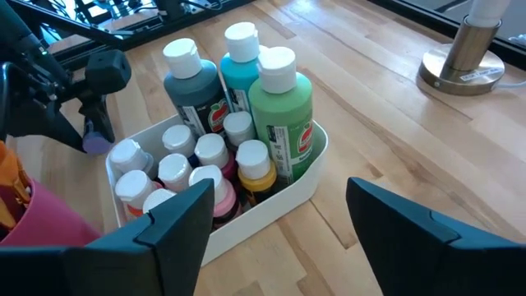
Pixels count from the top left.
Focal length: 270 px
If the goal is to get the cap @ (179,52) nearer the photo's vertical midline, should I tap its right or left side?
Left.
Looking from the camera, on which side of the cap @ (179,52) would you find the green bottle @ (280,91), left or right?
Right.
